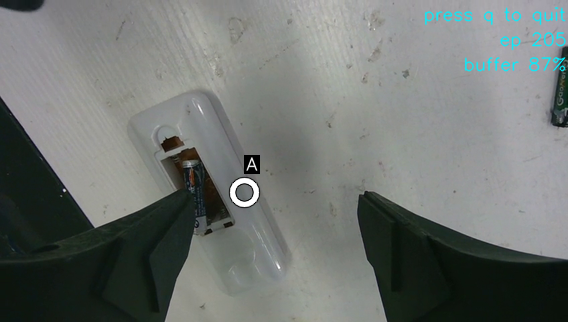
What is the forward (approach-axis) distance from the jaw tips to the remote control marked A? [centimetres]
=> around 1.2 cm
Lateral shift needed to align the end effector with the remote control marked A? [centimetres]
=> left by 1.8 cm
